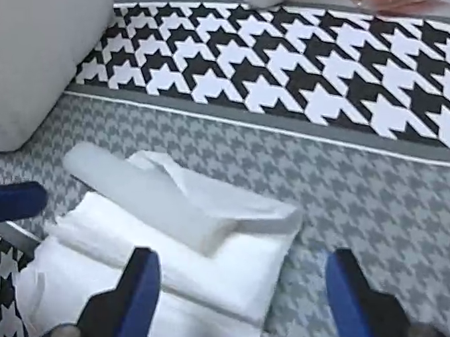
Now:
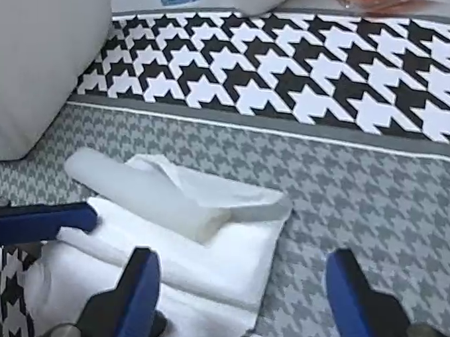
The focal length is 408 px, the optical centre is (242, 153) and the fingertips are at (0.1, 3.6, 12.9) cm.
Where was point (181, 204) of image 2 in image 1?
[185, 210]
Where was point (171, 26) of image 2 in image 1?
[175, 16]
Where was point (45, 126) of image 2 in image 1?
[42, 117]
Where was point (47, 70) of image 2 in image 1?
[45, 58]
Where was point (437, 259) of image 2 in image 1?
out of view
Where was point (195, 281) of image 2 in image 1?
[199, 291]
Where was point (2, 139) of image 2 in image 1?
out of view
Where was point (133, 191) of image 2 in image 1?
[135, 192]
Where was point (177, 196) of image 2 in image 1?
[182, 202]
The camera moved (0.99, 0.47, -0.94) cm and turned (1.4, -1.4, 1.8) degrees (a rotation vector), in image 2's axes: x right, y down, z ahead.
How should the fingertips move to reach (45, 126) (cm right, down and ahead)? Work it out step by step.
In image 1: (42, 117)
Lens distortion: too large to triangulate
Depth by eye: about 26.9 cm
Right of the camera: about -14.2 cm
Down from the camera: about -2.0 cm
From the fingertips = (right, down, depth) - fingertips = (-14.2, -2.0, 26.9) - (0.1, 3.6, 12.9) = (-14.3, -5.6, 14.0) cm
Would the fingertips close on that exact spot? no
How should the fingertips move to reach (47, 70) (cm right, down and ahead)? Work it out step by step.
In image 1: (45, 58)
Lens distortion: too large to triangulate
Depth by eye: about 26.7 cm
Right of the camera: about -14.1 cm
Down from the camera: about -6.0 cm
From the fingertips = (right, down, depth) - fingertips = (-14.1, -6.0, 26.7) - (0.1, 3.6, 12.9) = (-14.2, -9.6, 13.8) cm
Would the fingertips close on that exact spot? no
